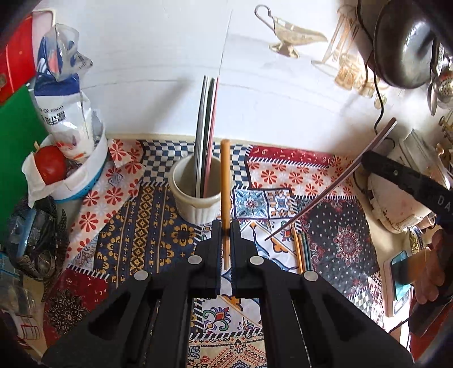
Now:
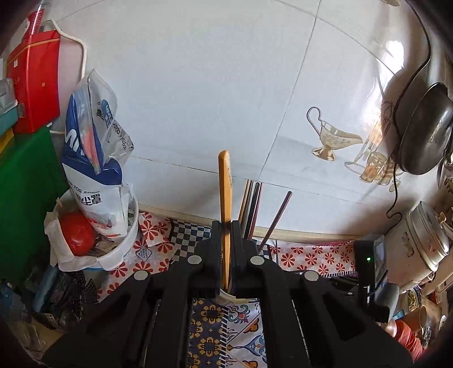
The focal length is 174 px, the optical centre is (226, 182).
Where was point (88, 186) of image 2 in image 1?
[54, 105]
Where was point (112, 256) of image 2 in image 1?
[78, 177]
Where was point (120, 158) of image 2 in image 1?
[79, 71]
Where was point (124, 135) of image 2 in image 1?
[86, 60]
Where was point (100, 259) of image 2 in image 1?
[66, 181]
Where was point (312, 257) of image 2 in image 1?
[296, 176]
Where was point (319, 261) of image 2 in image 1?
[305, 181]
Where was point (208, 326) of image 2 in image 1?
[179, 249]
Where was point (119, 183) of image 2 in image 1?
[78, 90]
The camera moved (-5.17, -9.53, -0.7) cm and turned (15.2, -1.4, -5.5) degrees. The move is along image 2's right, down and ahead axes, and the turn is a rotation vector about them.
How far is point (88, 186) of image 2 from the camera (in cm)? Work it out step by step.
Same point in image 1: (54, 105)
Lens distortion: too large to triangulate
Estimated depth ≈ 16.4 cm
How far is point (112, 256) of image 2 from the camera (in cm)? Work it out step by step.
Same point in image 1: (78, 177)
Lens distortion: too large to triangulate
Estimated depth ≈ 20.8 cm
